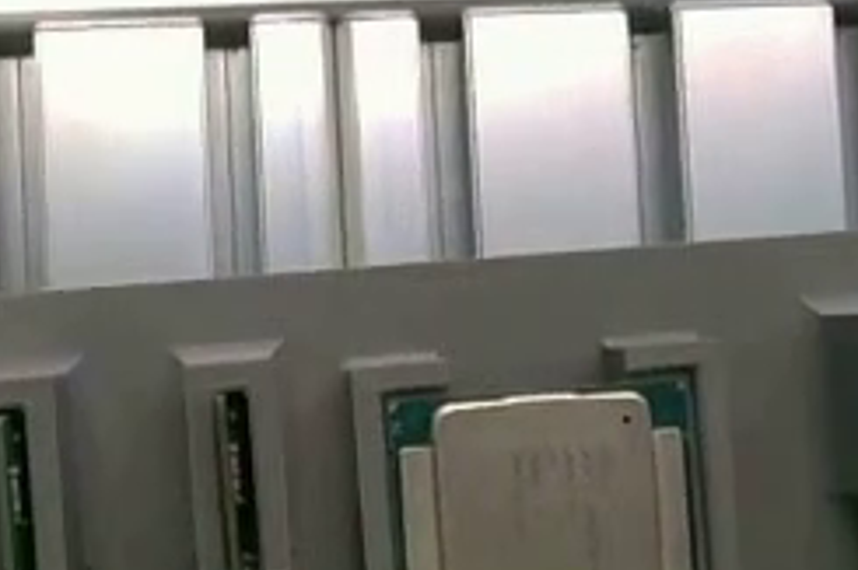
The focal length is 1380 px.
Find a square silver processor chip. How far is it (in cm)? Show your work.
Location: (551, 550)
Edge pixels: (438, 529), (655, 515)
Span in the image = sqrt((655 - 438)^2 + (529 - 515)^2) = 217 px
Actual span ≈ 3.7 cm
Depth = focal length * actual span / span in the image = 1380 * 3.7 / 217 = 23.5 cm
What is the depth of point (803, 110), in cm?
26.0
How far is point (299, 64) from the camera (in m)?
0.257
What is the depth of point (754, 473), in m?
0.250
